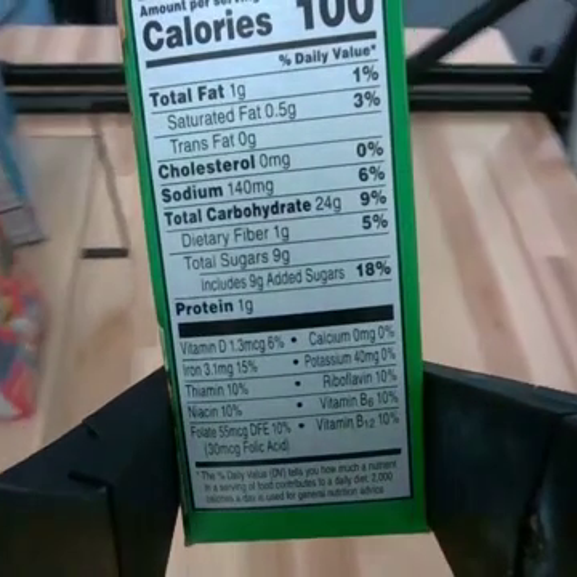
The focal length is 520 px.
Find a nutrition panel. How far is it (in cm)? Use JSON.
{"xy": [298, 497], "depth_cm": 9.2}
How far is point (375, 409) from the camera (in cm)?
8.9
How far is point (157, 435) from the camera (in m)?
0.083
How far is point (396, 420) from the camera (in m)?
0.089
